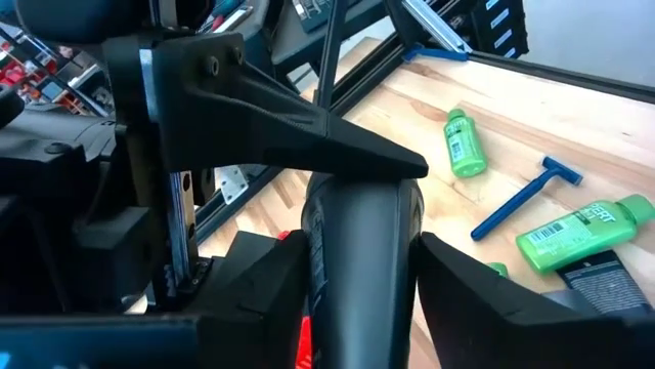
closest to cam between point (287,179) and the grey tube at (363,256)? Closer: the grey tube at (363,256)
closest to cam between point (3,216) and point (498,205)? Closer: point (3,216)
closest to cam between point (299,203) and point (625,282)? Closer: point (625,282)
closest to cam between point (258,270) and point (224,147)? Closer: point (258,270)
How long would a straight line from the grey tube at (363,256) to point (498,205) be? It's about 32.6 centimetres.
